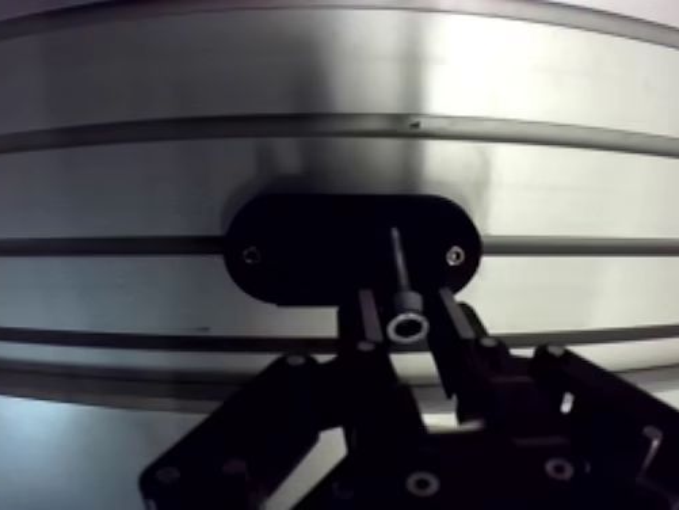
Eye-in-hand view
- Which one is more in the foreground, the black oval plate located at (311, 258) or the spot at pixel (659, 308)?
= black oval plate located at (311, 258)
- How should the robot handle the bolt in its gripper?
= Keep a firm grip near its head and keep the shank straight so it doesn't tilt or slip.
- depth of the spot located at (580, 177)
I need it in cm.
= 20.6
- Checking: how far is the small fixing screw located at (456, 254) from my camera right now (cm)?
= 20.9
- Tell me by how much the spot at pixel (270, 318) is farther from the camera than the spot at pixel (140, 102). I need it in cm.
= 4.2
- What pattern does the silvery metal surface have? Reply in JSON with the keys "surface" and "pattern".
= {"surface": "silvery metal", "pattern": "long parallel grooves running across it"}
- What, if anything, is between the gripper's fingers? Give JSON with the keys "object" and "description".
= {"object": "bolt", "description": "a metal bolt with a round socket head and a long thin shank"}
